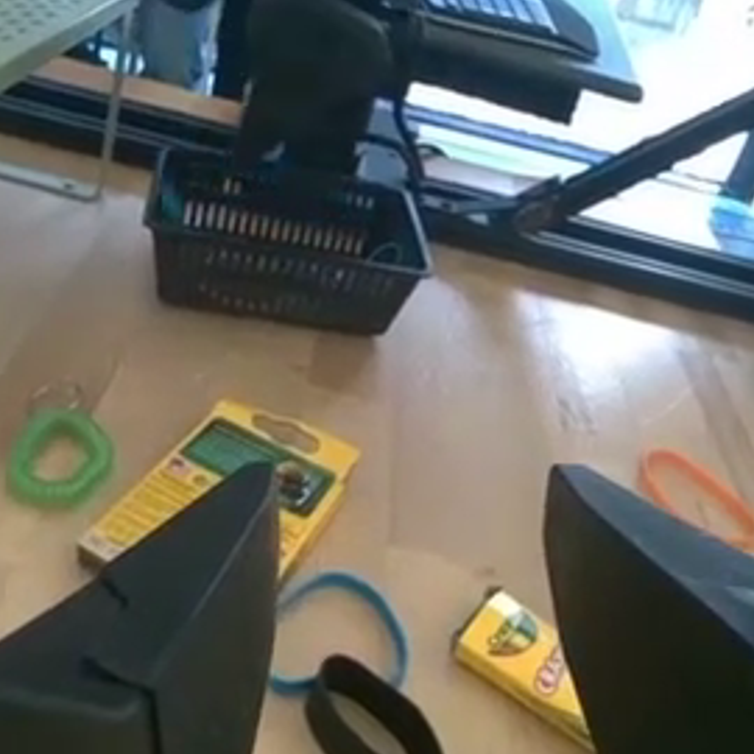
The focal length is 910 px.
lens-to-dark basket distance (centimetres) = 47.1
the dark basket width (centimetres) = 15.4
